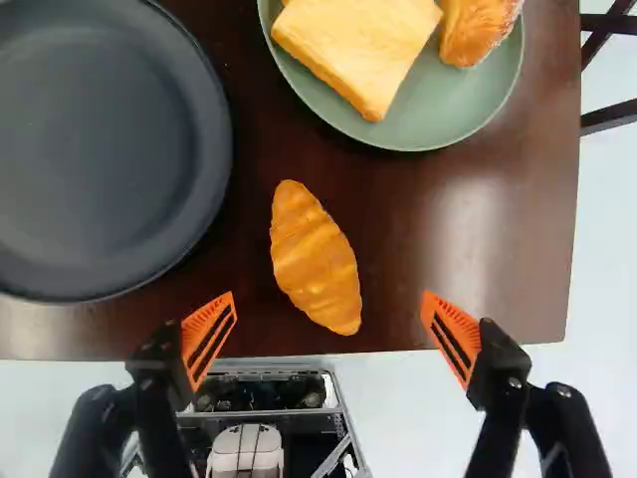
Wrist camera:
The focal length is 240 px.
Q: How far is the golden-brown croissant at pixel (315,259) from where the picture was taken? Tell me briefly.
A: The golden-brown croissant at pixel (315,259) sits about 7.1 in away.
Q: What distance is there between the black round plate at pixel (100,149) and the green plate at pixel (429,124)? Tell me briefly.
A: They're about 11.4 in apart.
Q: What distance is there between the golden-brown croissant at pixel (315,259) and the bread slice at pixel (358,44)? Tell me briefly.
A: approx 7.1 in
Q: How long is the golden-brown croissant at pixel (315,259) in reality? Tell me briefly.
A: It's about 4.7 in long.
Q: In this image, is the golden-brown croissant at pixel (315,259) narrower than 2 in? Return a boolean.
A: False
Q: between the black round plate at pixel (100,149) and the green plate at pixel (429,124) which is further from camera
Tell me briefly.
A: The green plate lies farther out.
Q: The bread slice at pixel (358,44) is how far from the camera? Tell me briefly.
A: Maybe 7.6 in.
